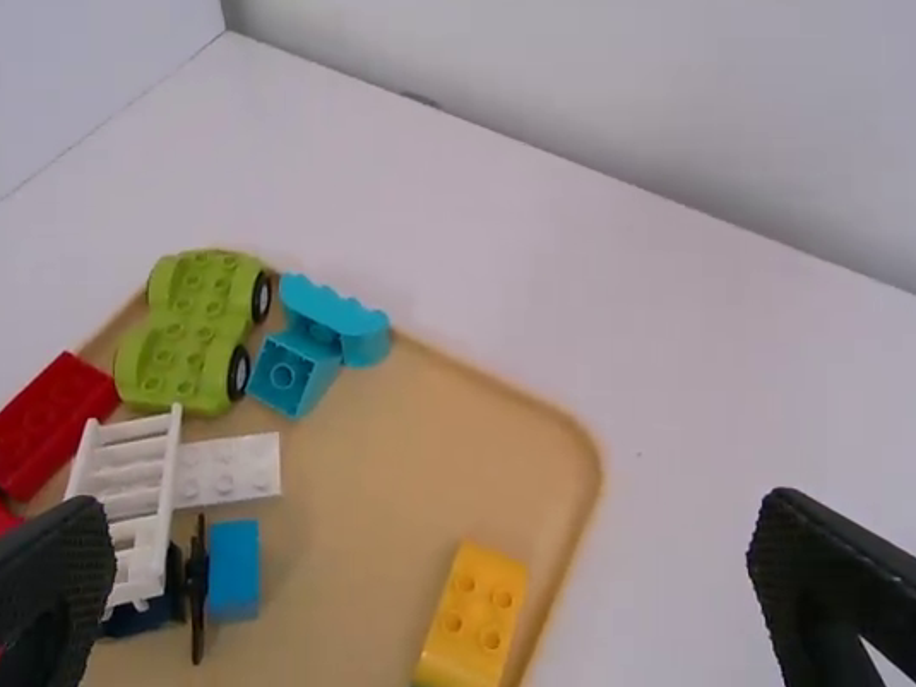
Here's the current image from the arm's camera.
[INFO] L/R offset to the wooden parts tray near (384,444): 0.9 in left
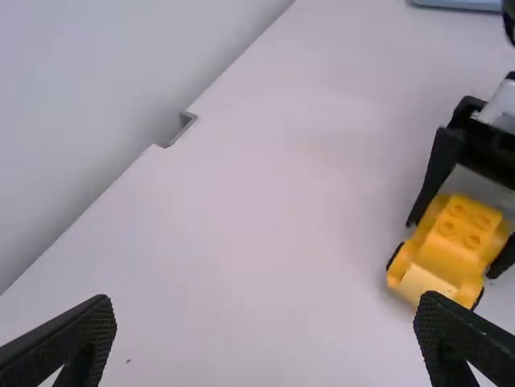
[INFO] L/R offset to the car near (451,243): 5.0 in right
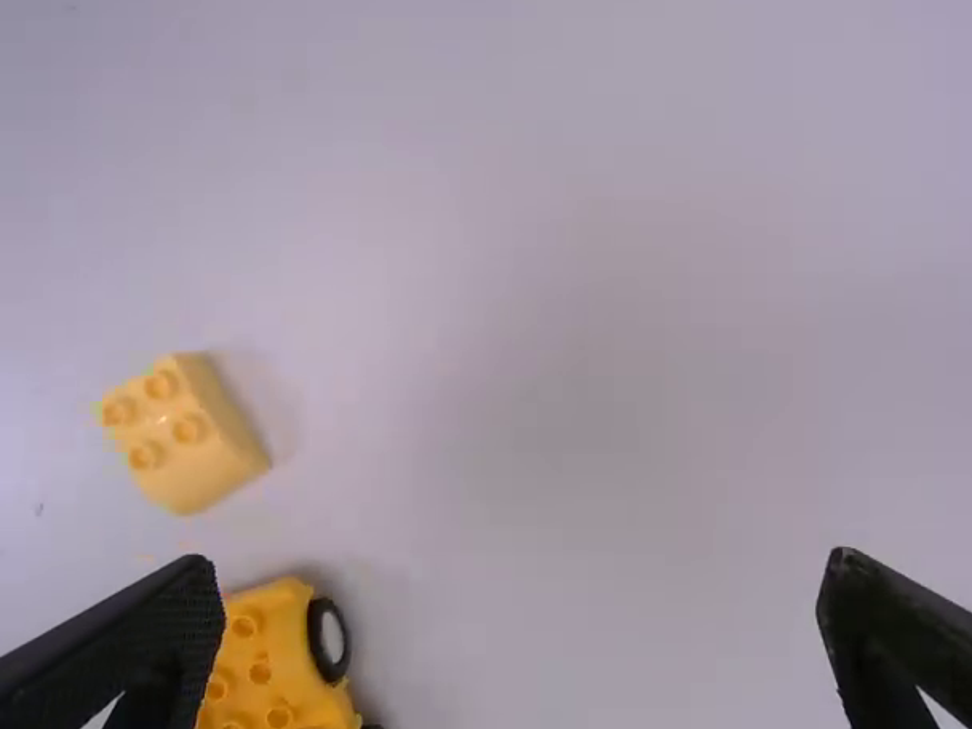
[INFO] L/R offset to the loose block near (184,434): 4.1 in left
